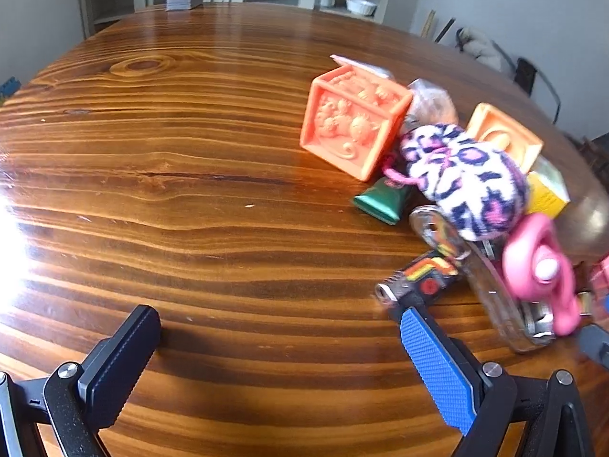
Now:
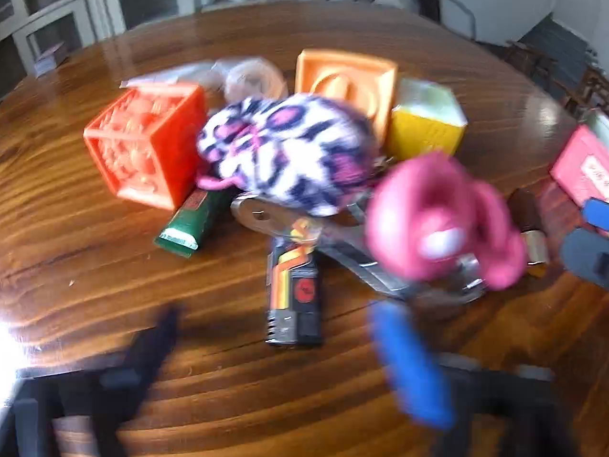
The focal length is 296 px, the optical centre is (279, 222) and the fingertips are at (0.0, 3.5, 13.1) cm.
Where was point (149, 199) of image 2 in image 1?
[339, 162]
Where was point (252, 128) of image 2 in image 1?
[447, 151]
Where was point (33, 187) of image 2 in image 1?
[184, 104]
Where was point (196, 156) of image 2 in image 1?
[395, 149]
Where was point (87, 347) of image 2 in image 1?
[265, 272]
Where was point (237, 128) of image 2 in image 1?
[436, 145]
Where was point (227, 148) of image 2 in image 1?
[423, 156]
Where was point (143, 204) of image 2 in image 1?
[330, 165]
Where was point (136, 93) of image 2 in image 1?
[353, 70]
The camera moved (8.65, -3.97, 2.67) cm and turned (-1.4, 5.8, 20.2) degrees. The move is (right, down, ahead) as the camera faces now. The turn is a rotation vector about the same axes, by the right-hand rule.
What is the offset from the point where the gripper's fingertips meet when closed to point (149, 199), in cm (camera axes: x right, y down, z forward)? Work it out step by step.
Same point in image 1: (339, 162)
Lens distortion: too large to triangulate
Estimated depth ≈ 17.5 cm
Right of the camera ≈ -8.3 cm
Down from the camera ≈ -1.5 cm
Offset = (right, down, depth) - fingertips = (-8.3, -1.5, 17.5) - (0.0, 3.5, 13.1) = (-8.3, -5.0, 4.4) cm
If I closed now, would that point be between the fingertips? no
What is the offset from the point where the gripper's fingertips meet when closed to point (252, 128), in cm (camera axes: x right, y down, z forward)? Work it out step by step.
Same point in image 1: (447, 151)
Lens distortion: too large to triangulate
Estimated depth ≈ 13.1 cm
Right of the camera = (x - centre x) * depth / focal length = (252 - 279) * 13.1 / 296 = -1.2 cm
Down from the camera = (y - centre y) * depth / focal length = (128 - 222) * 13.1 / 296 = -4.2 cm
Offset = (right, down, depth) - fingertips = (-1.2, -4.2, 13.1) - (0.0, 3.5, 13.1) = (-1.2, -7.7, 0.0) cm
If I closed now, would that point be between the fingertips? no
